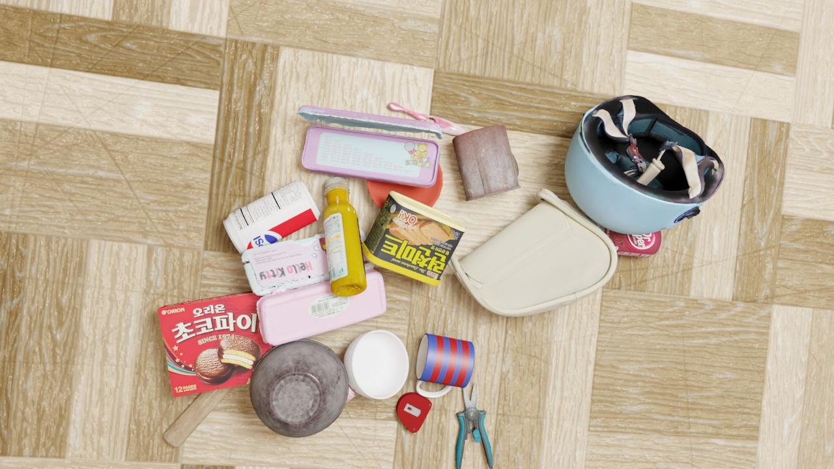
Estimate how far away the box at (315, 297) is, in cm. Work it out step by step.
Edges: (257, 312), (383, 279)
True size ≈ 19.7 cm
Size in the image = sqrt((383 - 257)^2 + (312 - 279)^2) = 130 px
Focal length ≈ 600 px
Depth = focal length * true size / size in the image = 600 * 19.7 / 130 = 90.9 cm
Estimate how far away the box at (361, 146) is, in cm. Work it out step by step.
Edges: (306, 137), (439, 157)
True size ≈ 20.0 cm
Size in the image = sqrt((439 - 306)^2 + (157 - 137)^2) = 134 px
Depth = focal length * true size / size in the image = 600 * 20.0 / 134 = 89.6 cm
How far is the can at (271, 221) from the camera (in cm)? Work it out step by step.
Edges: (230, 239), (312, 197)
True size ≈ 14.1 cm
Size in the image = sqrt((312 - 230)^2 + (239 - 197)^2) = 92 px
Depth = focal length * true size / size in the image = 600 * 14.1 / 92 = 92.0 cm
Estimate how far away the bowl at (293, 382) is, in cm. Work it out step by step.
Edges: (249, 389), (348, 388)
True size ≈ 14.2 cm
Size in the image = sqrt((348 - 249)^2 + (389 - 388)^2) = 99 px
Depth = focal length * true size / size in the image = 600 * 14.2 / 99 = 86.1 cm
